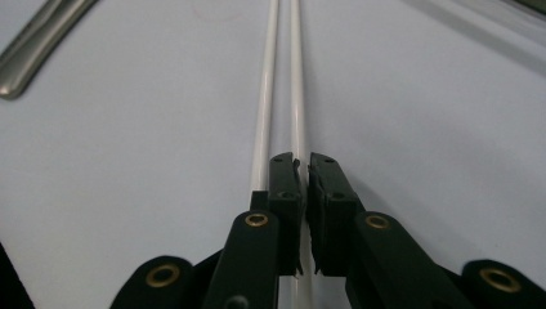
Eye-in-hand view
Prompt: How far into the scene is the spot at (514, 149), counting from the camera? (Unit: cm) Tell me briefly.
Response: Roughly 11.7 centimeters.

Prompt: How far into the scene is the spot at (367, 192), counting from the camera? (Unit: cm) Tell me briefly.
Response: Roughly 11.8 centimeters.

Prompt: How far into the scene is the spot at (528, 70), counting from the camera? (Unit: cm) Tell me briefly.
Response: Roughly 12.9 centimeters.

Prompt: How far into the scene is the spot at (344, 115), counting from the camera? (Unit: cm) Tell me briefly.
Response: Roughly 13.2 centimeters.

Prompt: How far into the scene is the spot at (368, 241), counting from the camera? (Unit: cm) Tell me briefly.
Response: Roughly 6.4 centimeters.

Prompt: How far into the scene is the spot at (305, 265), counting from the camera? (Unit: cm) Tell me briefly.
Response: Roughly 8.9 centimeters.

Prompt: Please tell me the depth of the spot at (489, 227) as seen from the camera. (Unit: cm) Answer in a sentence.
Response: It's about 10.8 centimeters away.

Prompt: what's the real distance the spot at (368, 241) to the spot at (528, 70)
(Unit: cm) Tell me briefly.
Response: approx 13.2 centimeters

